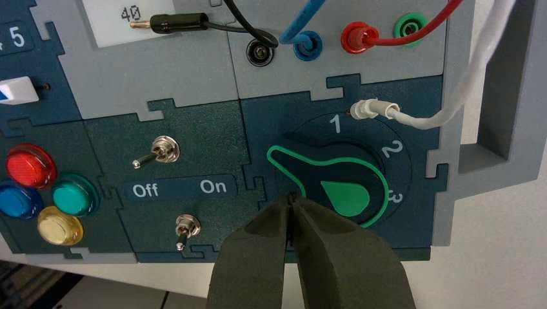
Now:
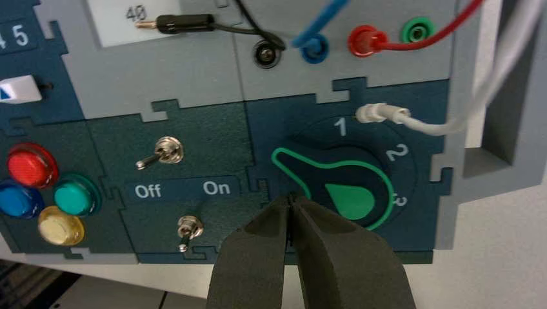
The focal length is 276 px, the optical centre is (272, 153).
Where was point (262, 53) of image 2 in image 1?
[256, 51]
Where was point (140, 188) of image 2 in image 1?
[137, 188]
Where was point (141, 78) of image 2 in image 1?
[137, 77]
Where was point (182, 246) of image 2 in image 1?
[179, 244]
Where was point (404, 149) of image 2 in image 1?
[399, 145]
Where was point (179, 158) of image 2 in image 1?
[175, 157]
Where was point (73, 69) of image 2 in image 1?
[69, 69]
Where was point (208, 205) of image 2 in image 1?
[205, 203]
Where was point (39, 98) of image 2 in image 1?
[36, 99]
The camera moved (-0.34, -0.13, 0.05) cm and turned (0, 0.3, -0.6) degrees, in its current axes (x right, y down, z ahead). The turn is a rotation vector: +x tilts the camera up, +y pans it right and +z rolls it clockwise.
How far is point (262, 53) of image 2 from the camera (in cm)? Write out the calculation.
Match in image 1: (256, 51)
Lens distortion: small
Corrected for the turn = (256, 51) rotated by (0, -0.3, 0.6) degrees = (256, 51)
Shift in x = 256 − 262 = -6 px, too small to triangulate
Estimated depth ≈ 13.5 cm
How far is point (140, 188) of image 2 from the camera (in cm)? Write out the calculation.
Match in image 1: (137, 188)
Lens distortion: small
Corrected for the turn = (137, 188) rotated by (0, -0.3, 0.6) degrees = (135, 187)
Shift in x = 135 − 140 = -5 px, too small to triangulate
Estimated depth ≈ 17.6 cm
